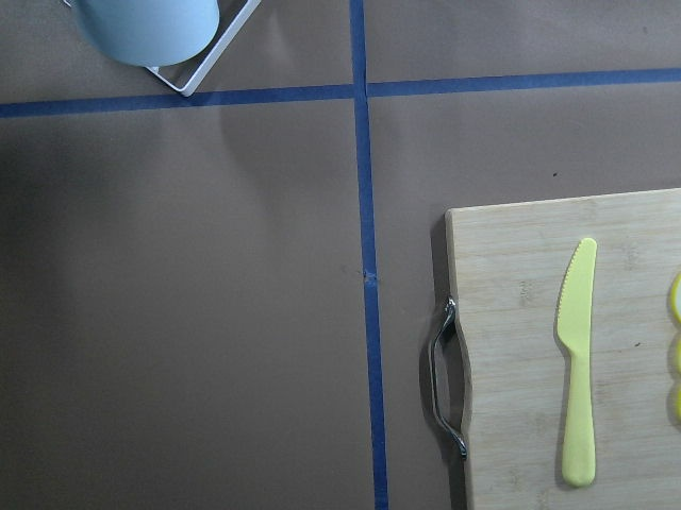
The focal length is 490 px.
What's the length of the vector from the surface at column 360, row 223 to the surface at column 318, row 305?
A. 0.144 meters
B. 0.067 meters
B
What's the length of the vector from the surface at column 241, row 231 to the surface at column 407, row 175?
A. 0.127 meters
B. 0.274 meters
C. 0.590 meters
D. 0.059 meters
A
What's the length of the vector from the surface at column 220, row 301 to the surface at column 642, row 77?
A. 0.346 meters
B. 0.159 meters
A
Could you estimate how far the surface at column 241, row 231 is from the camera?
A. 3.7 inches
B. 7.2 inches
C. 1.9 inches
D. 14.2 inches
D
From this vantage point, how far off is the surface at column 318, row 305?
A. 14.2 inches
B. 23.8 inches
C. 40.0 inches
A
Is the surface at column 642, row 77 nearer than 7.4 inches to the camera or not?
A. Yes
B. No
B
